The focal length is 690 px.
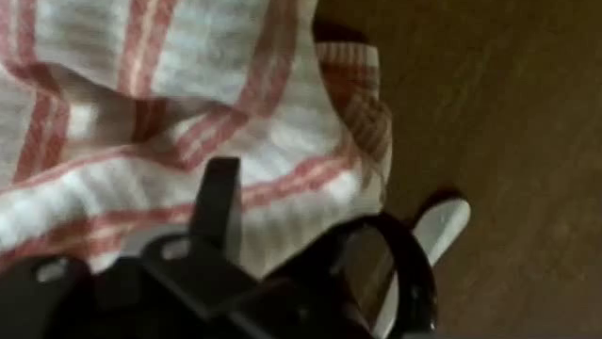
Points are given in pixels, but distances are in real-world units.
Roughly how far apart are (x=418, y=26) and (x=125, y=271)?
0.544 ft

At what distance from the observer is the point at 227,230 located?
13.1cm

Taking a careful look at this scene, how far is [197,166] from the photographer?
0.588 ft

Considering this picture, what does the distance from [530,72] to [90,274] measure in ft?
0.70

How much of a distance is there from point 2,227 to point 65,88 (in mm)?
37

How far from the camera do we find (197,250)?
0.12 m

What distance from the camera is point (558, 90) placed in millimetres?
282

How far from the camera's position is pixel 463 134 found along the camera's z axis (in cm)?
28.5

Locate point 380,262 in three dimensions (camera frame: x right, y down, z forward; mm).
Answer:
(35, 41, 316)

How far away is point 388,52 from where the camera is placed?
0.25m

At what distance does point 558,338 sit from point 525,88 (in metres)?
0.16

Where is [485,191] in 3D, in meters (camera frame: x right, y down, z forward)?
(0.081, 0.009, 0.305)

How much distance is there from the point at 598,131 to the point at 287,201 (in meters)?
0.18

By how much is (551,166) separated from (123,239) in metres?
0.20

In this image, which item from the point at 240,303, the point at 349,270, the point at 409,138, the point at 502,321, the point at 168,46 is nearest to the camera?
the point at 240,303

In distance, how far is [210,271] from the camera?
0.364 ft

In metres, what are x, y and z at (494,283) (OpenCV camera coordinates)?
(0.093, 0.055, 0.342)

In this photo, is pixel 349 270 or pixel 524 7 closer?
pixel 524 7

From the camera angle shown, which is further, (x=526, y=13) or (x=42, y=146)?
(x=526, y=13)

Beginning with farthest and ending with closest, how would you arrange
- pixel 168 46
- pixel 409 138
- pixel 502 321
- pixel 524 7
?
pixel 502 321
pixel 409 138
pixel 524 7
pixel 168 46

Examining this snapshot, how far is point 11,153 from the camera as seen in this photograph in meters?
0.17

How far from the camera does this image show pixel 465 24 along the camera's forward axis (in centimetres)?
25.4

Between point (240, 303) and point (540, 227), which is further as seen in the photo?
point (540, 227)
